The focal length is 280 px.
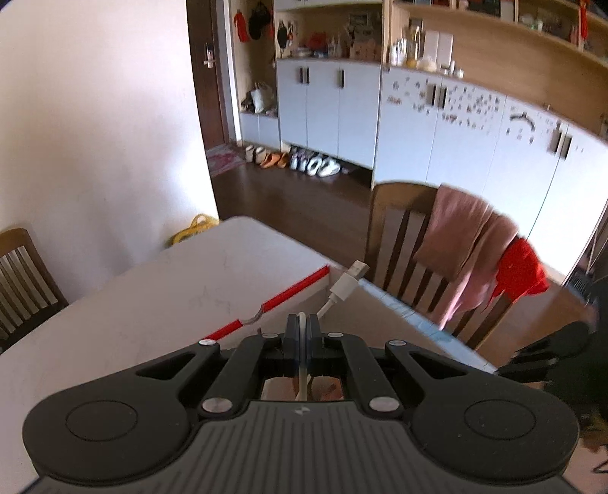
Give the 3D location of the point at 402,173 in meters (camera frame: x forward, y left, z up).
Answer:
(1.831, -0.708, 0.554)

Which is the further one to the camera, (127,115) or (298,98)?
(298,98)

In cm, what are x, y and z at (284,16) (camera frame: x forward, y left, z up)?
(177.2, 13.1, 198.3)

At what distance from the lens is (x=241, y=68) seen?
2371 mm

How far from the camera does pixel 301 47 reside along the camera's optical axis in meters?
2.008

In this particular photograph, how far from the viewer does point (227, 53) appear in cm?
218.4

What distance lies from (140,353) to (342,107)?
79.68 inches

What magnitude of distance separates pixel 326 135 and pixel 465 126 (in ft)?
3.610

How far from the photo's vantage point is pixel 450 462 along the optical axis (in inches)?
1.49

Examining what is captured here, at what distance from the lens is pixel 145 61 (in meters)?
0.771

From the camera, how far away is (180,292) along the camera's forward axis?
42.5 cm

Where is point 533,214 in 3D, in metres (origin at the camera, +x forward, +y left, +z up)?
(1.259, -1.388, 0.231)

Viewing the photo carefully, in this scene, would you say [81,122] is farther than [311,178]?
No

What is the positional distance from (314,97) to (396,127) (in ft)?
2.382

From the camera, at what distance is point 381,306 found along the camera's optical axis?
0.271 metres

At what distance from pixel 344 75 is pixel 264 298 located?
74.14 inches

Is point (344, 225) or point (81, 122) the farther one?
point (344, 225)

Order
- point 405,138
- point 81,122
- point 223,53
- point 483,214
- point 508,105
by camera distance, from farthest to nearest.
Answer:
point 223,53 > point 405,138 > point 508,105 > point 81,122 > point 483,214

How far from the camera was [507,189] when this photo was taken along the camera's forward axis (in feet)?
4.350

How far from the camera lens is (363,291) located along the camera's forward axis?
28.5cm

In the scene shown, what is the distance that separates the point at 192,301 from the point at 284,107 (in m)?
2.270

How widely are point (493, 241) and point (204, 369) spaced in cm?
61.0

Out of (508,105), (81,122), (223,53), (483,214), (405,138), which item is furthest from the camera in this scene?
(223,53)
